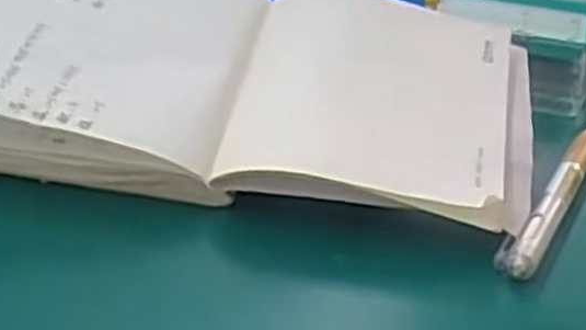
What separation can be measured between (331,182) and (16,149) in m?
0.125

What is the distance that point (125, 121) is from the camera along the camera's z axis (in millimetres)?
340

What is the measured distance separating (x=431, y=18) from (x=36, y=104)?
18.6 cm

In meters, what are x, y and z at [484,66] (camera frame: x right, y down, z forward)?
(0.088, -0.045, 0.393)

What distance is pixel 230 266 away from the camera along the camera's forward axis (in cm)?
34.4

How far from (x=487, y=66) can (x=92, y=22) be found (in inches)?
7.02

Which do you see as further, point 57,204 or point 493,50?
point 493,50

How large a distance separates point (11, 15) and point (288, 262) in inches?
6.17

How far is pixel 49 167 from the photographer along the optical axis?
1.147 ft

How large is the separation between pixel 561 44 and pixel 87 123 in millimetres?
278

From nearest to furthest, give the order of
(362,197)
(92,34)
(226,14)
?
(362,197)
(92,34)
(226,14)

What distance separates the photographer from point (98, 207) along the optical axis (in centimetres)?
35.4

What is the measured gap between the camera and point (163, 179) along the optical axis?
34.2 centimetres

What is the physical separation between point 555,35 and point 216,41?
0.211 m

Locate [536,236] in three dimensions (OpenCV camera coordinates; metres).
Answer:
(0.091, 0.027, 0.319)

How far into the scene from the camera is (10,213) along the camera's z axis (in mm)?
353

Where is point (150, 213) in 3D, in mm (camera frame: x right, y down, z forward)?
(-57, 19, 351)

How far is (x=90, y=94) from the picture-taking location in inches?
13.70

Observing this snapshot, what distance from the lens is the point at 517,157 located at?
358mm

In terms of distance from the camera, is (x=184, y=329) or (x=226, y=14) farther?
(x=226, y=14)

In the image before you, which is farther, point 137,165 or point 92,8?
point 92,8

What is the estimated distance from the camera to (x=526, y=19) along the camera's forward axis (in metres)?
0.516

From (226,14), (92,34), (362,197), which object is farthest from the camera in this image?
(226,14)
